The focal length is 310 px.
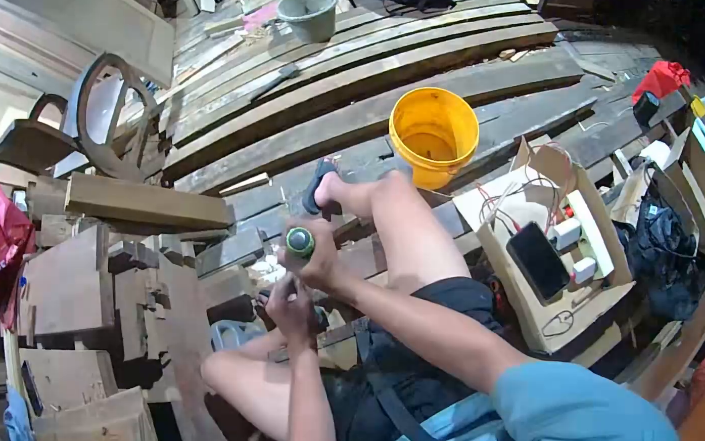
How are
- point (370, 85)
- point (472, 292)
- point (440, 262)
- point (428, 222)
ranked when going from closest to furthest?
point (472, 292) → point (440, 262) → point (428, 222) → point (370, 85)

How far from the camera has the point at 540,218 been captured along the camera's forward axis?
57.2cm

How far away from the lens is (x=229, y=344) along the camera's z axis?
799mm

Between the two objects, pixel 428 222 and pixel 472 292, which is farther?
pixel 428 222

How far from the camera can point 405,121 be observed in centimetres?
98.0

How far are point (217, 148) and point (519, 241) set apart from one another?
4.027 ft

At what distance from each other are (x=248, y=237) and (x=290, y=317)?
0.78 meters

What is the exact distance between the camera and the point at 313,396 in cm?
41.6

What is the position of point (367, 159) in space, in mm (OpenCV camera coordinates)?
(65, -249, 1267)

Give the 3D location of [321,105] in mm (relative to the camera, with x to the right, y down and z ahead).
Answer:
(-122, -494, 1266)

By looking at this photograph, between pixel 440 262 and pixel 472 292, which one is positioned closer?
pixel 472 292

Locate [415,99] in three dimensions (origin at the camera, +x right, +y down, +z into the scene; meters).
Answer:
(0.202, -0.373, 0.899)

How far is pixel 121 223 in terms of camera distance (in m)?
0.89

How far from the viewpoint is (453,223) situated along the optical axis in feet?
2.03

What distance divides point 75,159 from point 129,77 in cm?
52.1

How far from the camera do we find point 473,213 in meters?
0.62

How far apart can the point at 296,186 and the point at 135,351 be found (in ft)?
2.79

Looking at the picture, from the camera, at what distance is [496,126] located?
1188 millimetres

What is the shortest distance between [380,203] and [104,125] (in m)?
1.26

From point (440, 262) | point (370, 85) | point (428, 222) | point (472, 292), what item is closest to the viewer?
point (472, 292)

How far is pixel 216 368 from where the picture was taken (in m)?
0.54

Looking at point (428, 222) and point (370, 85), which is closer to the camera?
point (428, 222)

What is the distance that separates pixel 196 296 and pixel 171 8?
7.564ft
